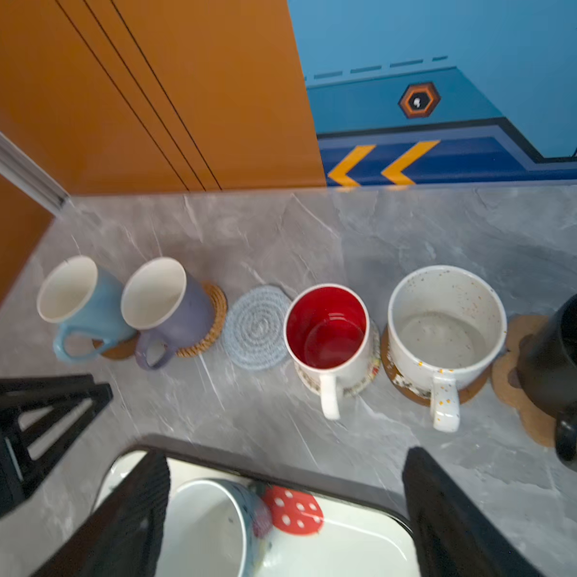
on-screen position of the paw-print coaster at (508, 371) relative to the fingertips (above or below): above
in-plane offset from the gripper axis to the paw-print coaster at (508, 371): right 22 cm; down 14 cm
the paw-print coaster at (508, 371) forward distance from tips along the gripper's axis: 19 cm
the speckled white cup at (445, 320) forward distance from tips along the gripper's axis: 23 cm
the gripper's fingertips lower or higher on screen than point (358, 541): higher
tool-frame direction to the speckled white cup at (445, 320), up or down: down
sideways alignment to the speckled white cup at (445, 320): right 17 cm
